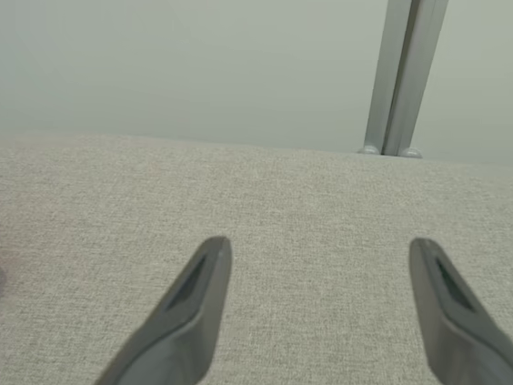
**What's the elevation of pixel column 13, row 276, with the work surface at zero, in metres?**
0.00

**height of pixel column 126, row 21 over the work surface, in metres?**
0.02

